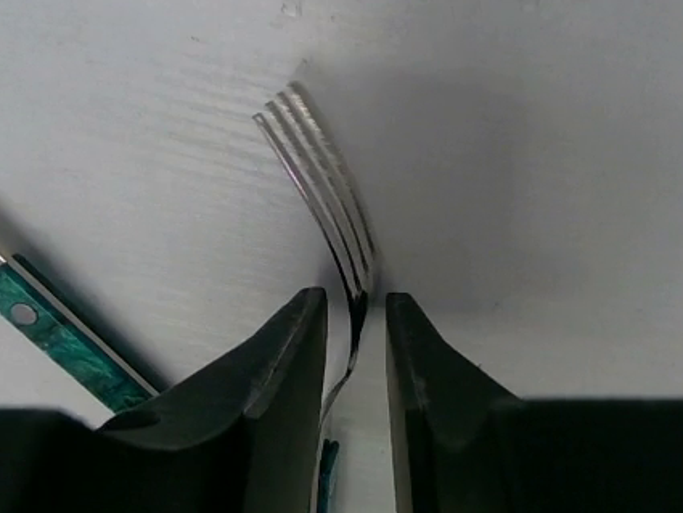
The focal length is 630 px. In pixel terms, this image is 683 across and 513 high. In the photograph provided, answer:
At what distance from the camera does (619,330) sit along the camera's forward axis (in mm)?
150

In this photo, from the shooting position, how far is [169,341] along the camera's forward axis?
0.17m

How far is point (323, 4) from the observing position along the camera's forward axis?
0.399ft

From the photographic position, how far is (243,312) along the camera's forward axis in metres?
0.16

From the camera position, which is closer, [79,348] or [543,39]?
[543,39]

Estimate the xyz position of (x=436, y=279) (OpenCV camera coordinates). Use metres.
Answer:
(0.023, 0.005, 0.150)

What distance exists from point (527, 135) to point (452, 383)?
64mm

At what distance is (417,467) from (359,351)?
93 millimetres

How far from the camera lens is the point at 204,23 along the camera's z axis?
0.416 ft

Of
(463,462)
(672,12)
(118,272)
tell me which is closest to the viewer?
(463,462)

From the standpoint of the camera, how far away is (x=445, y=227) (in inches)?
5.62

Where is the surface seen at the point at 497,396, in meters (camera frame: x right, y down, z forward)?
(0.021, 0.019, 0.084)

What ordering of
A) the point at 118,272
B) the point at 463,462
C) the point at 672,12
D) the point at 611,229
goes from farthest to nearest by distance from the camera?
the point at 118,272 > the point at 611,229 > the point at 672,12 > the point at 463,462

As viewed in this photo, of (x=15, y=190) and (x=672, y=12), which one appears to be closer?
(x=672, y=12)

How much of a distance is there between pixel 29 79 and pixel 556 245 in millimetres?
122

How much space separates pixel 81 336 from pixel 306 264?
0.06 metres

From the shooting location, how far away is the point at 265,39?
127 mm

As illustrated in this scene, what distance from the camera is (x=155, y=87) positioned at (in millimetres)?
135

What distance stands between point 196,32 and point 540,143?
0.07 metres

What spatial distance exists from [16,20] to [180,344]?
0.09 m

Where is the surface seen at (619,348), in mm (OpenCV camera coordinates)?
(69, 23, 153)

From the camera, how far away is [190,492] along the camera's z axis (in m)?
0.05

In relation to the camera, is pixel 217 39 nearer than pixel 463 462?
No
